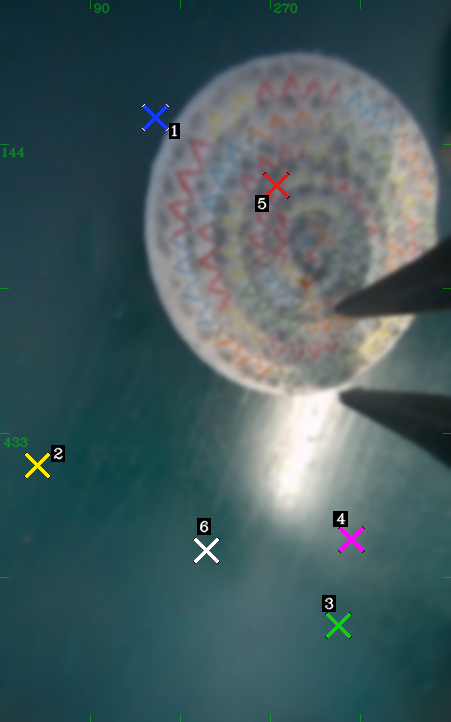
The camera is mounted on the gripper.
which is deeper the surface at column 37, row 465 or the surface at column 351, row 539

surface at column 351, row 539

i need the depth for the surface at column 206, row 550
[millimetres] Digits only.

101

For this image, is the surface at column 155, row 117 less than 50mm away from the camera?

No

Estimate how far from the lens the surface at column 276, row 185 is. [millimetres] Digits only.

81

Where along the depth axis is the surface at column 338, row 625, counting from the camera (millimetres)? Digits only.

125

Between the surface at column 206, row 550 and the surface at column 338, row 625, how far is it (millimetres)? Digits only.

86

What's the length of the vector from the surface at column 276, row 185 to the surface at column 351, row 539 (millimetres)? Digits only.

151

